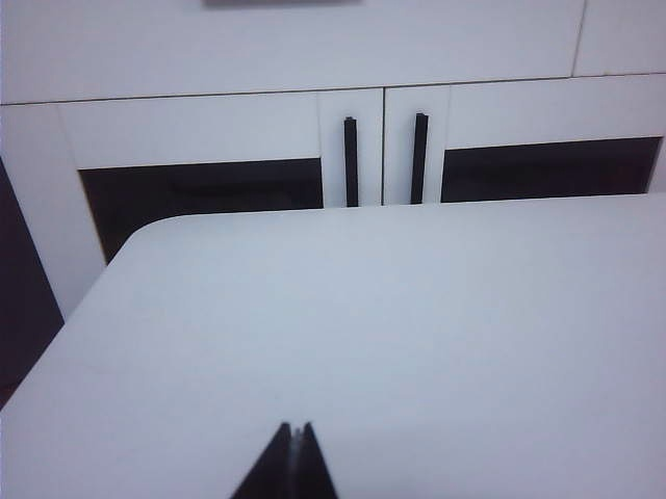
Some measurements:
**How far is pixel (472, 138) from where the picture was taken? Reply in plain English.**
The estimated depth of pixel (472, 138) from the camera is 525 mm.

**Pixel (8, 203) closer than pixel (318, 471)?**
No

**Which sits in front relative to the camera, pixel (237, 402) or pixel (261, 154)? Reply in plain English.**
In this photo, of pixel (237, 402) and pixel (261, 154), the one closer to the camera is pixel (237, 402).

